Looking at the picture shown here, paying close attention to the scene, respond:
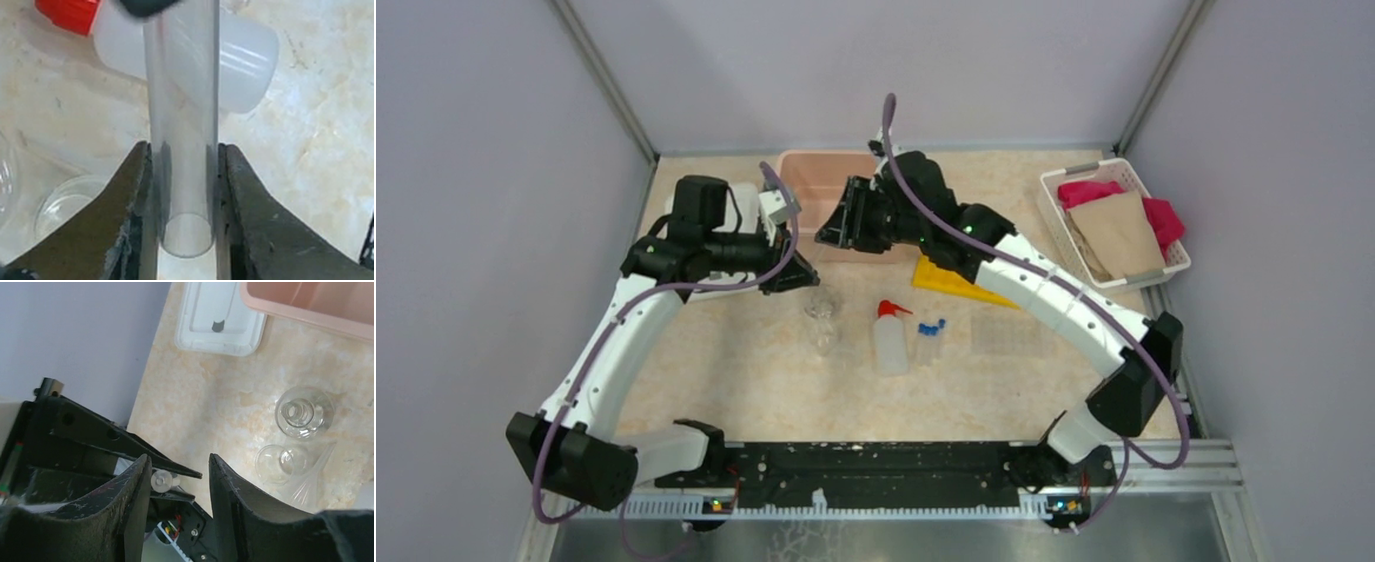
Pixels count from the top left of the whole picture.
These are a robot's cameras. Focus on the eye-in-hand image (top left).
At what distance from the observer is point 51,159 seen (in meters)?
0.390

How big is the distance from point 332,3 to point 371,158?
117 mm

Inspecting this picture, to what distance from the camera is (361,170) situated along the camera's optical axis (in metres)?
0.447

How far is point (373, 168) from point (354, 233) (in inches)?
1.92

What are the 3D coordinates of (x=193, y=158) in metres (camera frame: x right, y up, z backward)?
(0.001, -0.003, -0.127)

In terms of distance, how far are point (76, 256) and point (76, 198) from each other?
1.027 ft

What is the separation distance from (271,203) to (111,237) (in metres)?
0.030

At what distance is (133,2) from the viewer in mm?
80

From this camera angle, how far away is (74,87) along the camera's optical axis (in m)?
0.399

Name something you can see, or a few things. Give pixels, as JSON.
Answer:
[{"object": "clear tube", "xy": [189, 95]}]

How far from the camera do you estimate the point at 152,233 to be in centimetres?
12.3

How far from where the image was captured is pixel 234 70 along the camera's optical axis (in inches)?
14.79

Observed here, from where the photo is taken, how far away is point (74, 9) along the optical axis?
36.3 centimetres

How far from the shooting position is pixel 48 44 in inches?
15.63

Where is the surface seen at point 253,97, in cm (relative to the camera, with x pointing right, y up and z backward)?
(4.1, 2.7, -38.5)
